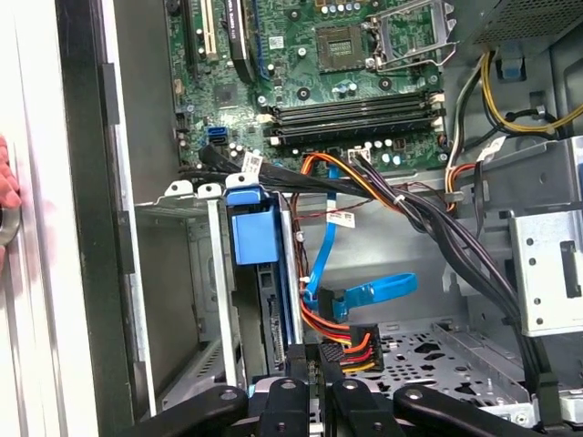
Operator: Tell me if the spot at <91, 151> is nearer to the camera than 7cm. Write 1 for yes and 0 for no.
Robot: 0
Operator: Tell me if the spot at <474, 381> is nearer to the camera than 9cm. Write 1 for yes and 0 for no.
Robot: 0
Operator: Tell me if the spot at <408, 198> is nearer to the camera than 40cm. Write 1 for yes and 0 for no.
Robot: 1
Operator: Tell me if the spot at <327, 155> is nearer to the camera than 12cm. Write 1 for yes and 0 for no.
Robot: 0
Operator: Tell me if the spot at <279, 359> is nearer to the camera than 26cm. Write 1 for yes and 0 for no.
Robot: 1
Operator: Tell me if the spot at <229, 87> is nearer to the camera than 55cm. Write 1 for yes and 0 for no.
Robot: 1
